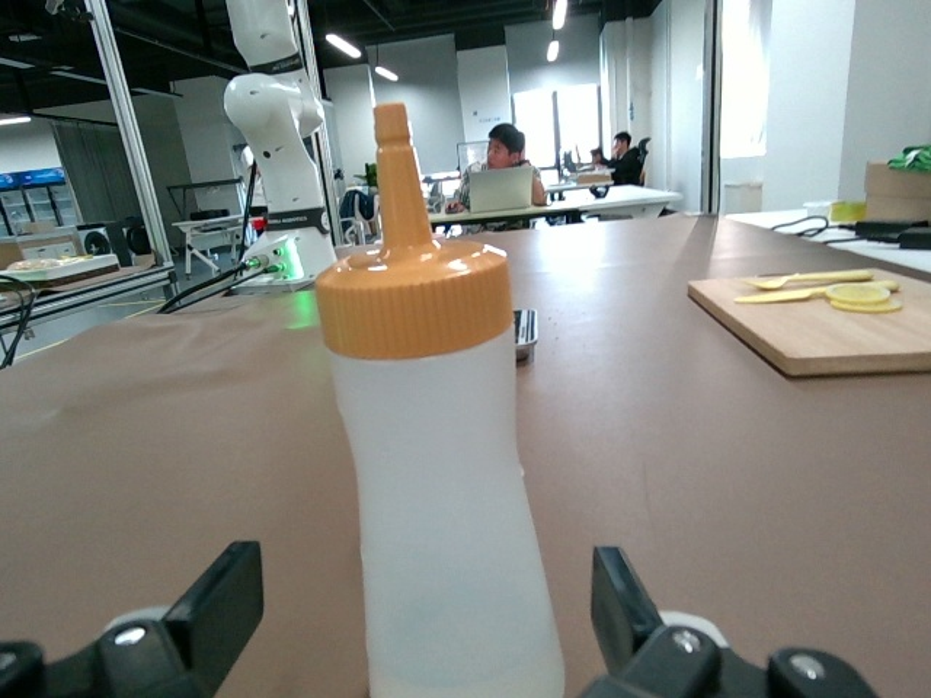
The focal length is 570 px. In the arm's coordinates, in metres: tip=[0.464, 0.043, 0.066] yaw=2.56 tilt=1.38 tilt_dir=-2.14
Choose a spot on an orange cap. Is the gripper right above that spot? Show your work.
Orange cap: at (418, 297)
Going straight down, the gripper lands at: (432, 556)
Gap right in the image ≈ 0.009 m, ignoring height (the point only appears left of the landing spot because of the viewpoint)
Gap up in the image ≈ -0.011 m, ignoring height (the point only appears above the landing spot because of the viewpoint)
Image right, in the arm's axes = (cos(yaw), sin(yaw)) = (cos(2.56), sin(2.56)) = (-0.836, 0.549)
Image up, in the arm's axes = (-sin(yaw), cos(yaw)) = (-0.549, -0.836)
Move = gap right × image right + gap up × image up = 0.009 × (-0.836, 0.549) + (-0.011) × (-0.549, -0.836) = (-0.001, 0.014) m
Goal = tip + move = (0.464, 0.043) + (-0.001, 0.014) = (0.463, 0.057) m
Distance to move = √((-0.001)² + 0.014²) = 0.014 m
Lined up (within 0.02 m)? 0.014 < 0.02, so yes
